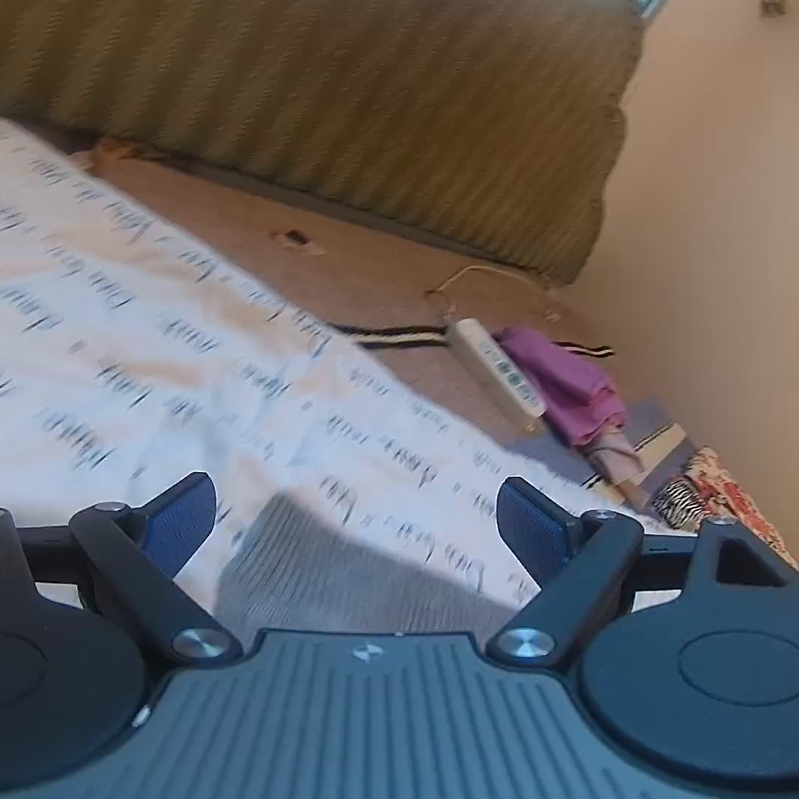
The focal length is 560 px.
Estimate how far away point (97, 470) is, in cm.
23.4
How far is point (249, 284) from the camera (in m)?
0.41
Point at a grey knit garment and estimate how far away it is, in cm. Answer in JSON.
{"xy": [291, 577], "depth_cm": 25.4}
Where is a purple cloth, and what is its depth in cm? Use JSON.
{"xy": [579, 396], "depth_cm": 77.3}
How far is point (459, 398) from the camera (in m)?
0.64
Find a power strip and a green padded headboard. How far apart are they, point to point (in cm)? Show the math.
Power strip: at (476, 349), depth ≈ 71.8 cm
Green padded headboard: at (349, 31), depth ≈ 67.8 cm
Gap in the image plane ≈ 47.5 cm
Depth gap = 71.8 - 67.8 = 4.0 cm
Straight-line distance = √(gap in the image plane² + depth gap²) = √(47.5² + 4.0²) = 47.7 cm
